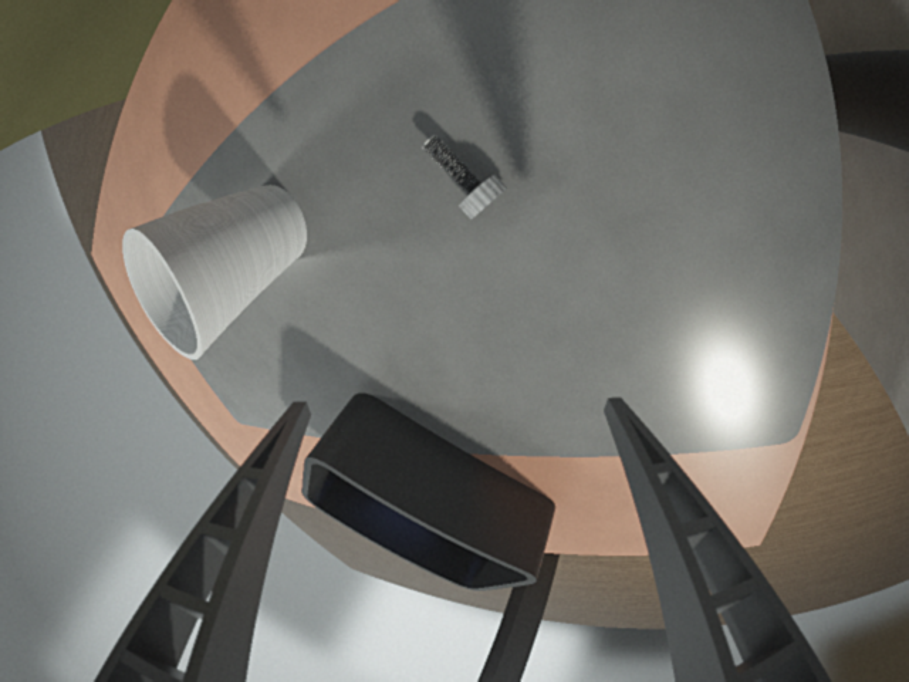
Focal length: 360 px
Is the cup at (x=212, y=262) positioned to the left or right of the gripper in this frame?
left
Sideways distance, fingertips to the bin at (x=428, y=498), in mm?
left by 18
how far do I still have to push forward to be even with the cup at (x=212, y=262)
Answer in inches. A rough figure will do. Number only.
2
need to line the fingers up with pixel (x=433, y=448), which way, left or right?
left
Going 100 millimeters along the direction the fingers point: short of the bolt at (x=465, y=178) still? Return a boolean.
false
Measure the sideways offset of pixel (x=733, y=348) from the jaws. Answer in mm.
right by 130
